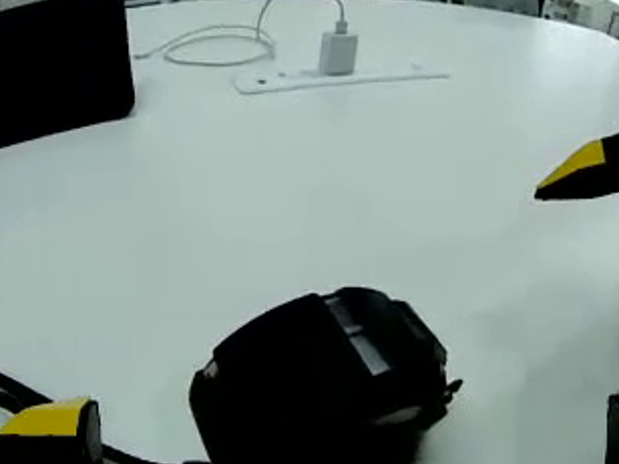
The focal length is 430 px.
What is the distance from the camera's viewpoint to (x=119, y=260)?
246 mm

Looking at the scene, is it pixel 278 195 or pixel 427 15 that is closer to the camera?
pixel 278 195

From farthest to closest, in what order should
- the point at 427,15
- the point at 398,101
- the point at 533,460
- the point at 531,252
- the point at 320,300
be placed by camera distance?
the point at 427,15 → the point at 398,101 → the point at 531,252 → the point at 533,460 → the point at 320,300

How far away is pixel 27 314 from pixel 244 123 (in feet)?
0.85

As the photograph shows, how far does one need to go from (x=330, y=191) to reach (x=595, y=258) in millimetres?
208

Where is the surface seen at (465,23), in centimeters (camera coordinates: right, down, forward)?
(37.4, -51.6, 91.3)

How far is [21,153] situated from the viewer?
330mm

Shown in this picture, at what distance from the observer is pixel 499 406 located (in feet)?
0.60

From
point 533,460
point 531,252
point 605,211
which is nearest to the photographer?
point 533,460

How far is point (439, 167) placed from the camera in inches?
13.76

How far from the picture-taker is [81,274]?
234mm

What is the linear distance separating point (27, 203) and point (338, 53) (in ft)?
1.25

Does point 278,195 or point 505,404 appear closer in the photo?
point 505,404

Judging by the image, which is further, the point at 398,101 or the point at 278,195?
the point at 398,101

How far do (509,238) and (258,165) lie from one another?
19.8 centimetres

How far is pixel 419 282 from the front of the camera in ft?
0.81

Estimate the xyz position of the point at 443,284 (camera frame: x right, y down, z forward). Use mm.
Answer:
(79, 32, 247)

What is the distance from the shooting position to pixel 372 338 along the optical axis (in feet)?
0.39

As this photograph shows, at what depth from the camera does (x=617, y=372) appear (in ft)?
0.63

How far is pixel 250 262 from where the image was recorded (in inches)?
9.99

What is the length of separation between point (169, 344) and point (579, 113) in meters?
0.59

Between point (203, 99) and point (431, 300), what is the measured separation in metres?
0.32

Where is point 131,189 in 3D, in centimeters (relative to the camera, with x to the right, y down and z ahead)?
(-13.4, -2.9, 30.0)
